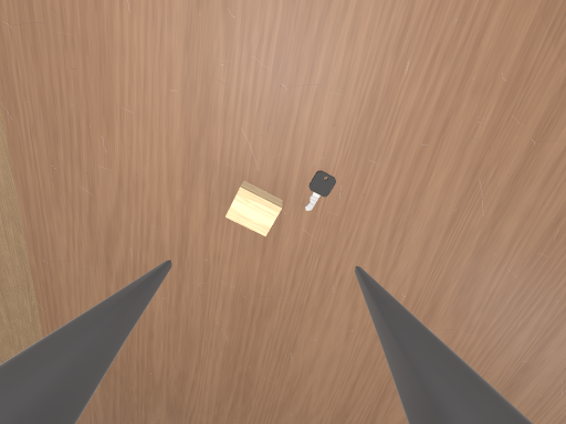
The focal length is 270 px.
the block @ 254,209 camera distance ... 249 millimeters
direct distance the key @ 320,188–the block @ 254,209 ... 65 millimeters
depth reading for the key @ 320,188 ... 258 millimeters
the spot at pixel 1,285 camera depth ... 1245 millimeters
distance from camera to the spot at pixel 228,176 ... 260 millimeters
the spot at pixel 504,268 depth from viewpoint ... 291 millimeters
